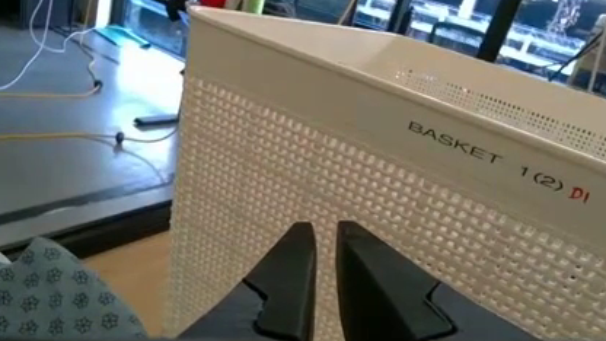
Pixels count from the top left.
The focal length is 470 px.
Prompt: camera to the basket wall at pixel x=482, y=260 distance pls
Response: ~0.16m

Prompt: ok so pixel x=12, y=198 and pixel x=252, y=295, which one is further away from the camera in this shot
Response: pixel x=12, y=198

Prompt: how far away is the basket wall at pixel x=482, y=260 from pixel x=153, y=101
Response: ~3.26m

